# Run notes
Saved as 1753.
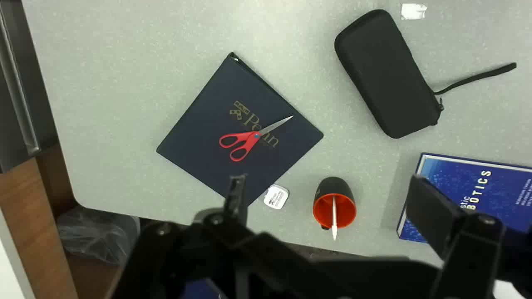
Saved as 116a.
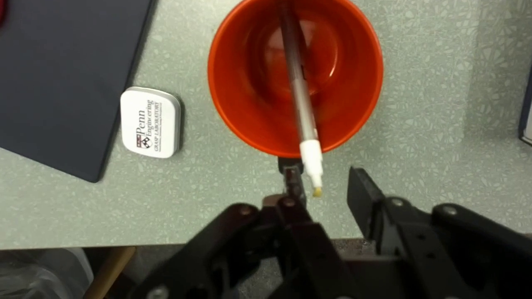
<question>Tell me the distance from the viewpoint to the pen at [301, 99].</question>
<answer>The depth is 173mm.</answer>
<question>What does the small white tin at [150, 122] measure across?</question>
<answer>roughly 52mm</answer>
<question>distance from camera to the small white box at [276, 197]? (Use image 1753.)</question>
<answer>It's about 738mm away.</answer>
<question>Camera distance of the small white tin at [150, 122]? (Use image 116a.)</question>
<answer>Depth: 259mm.</answer>
